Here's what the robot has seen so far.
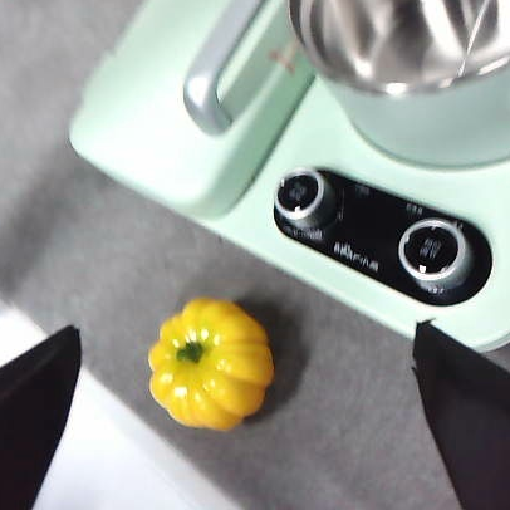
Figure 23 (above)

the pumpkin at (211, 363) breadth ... 8.4 centimeters
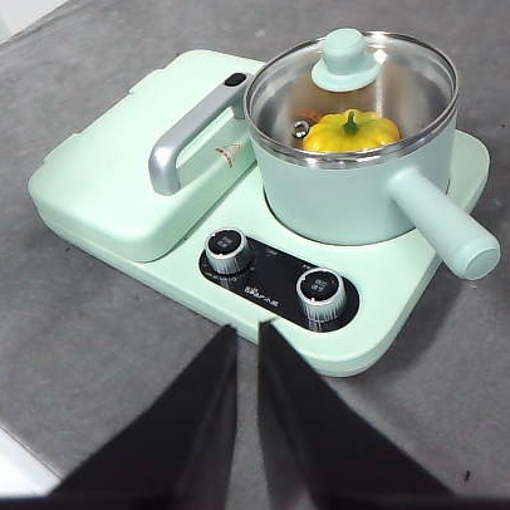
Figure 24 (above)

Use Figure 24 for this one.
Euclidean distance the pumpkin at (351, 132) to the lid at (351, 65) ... 6.5 centimeters
